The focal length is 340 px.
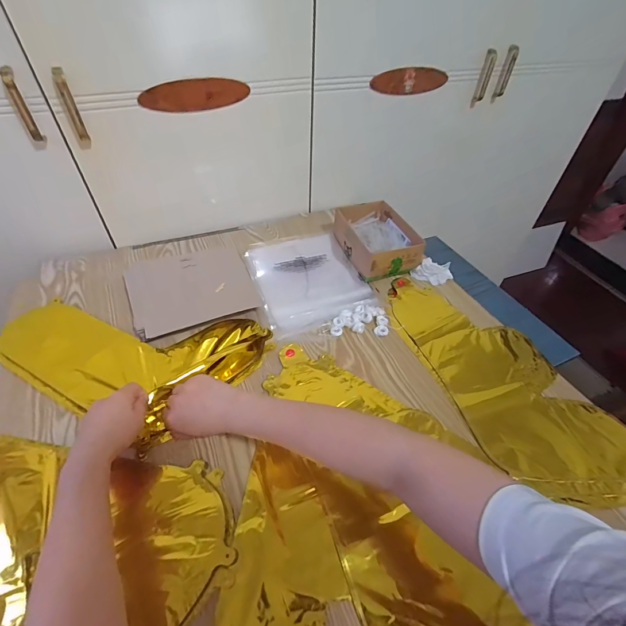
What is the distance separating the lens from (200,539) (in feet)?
1.217

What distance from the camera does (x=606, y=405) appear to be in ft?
3.056

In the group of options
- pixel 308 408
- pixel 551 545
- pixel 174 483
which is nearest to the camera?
pixel 551 545

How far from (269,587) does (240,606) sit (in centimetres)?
3.2

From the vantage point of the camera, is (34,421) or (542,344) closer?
(34,421)

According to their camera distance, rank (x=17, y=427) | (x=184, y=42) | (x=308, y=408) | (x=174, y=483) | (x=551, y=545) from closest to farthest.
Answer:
(x=551, y=545) < (x=308, y=408) < (x=174, y=483) < (x=17, y=427) < (x=184, y=42)

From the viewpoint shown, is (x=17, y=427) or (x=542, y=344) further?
(x=542, y=344)

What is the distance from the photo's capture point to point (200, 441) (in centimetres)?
45.8

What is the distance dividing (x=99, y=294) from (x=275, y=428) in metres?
0.474

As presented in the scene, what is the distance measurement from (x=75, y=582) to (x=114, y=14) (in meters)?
0.749

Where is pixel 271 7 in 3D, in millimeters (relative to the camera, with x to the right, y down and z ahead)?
(-70, -517, 576)

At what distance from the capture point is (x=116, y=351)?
0.539 m

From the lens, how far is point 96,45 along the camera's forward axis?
0.548 m

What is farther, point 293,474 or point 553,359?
point 553,359

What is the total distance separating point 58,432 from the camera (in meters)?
0.458

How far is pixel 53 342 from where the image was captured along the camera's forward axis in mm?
548

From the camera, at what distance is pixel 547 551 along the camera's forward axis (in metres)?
0.230

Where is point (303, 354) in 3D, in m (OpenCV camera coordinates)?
(-0.016, 0.068, 0.564)

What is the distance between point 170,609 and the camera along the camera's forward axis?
33.3 cm

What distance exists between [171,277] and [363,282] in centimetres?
37.5

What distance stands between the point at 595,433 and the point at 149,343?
69.4cm

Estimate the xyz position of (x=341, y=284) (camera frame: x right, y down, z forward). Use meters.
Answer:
(0.058, -0.058, 0.699)

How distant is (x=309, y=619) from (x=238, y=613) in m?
0.071
